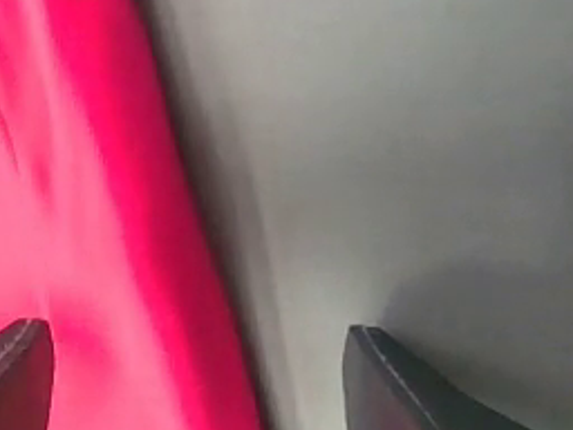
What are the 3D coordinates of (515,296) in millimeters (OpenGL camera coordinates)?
(33, -12, -129)

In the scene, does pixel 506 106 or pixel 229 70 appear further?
pixel 229 70

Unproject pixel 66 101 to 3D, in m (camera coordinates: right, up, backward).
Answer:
(-0.042, 0.021, -0.164)

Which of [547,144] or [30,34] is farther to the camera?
[30,34]

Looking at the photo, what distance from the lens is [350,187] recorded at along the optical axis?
14.4cm

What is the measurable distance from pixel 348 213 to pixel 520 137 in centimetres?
3.4

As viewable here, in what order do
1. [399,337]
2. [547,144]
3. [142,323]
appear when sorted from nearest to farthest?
1. [547,144]
2. [399,337]
3. [142,323]

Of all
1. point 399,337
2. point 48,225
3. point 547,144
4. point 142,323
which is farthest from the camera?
point 48,225

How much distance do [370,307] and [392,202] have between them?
1.9 cm

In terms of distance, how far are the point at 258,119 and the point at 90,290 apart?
55mm

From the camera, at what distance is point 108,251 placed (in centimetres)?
16.8

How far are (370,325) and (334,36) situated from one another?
0.154 feet

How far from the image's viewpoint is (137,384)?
0.176 meters

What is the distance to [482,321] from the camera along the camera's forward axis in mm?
133

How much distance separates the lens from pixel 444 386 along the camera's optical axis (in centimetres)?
11.2

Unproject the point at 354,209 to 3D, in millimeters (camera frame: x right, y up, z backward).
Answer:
(11, 1, -145)

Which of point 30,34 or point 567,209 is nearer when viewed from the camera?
point 567,209

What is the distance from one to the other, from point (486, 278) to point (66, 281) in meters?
0.099

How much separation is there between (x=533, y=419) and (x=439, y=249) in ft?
0.093

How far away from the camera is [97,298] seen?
18.0 centimetres

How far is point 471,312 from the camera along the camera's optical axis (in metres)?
0.135

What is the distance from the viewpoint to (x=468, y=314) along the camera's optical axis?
135mm

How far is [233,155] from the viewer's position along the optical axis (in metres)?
0.161
